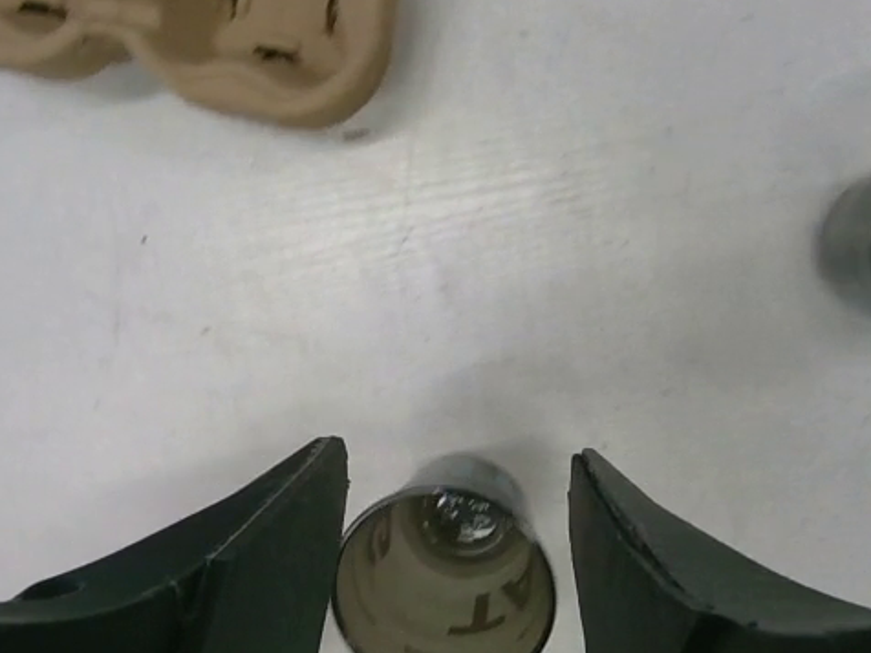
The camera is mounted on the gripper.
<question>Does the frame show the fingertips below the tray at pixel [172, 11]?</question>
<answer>yes</answer>
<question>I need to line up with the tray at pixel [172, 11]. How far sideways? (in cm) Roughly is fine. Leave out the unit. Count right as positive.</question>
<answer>-12</answer>
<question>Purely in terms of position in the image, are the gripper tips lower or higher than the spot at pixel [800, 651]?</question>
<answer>higher</answer>
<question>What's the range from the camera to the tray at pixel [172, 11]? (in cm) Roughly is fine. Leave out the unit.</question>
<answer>29</answer>
